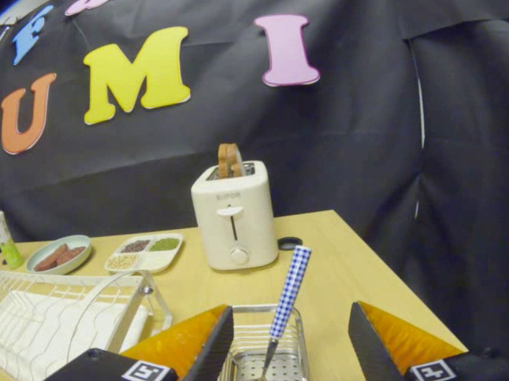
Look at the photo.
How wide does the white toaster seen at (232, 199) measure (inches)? 4.3 in.
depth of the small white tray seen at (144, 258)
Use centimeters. 41.9 cm.
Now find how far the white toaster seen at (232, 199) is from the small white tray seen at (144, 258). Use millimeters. 253 mm.
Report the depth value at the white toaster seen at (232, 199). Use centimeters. 33.2 cm.
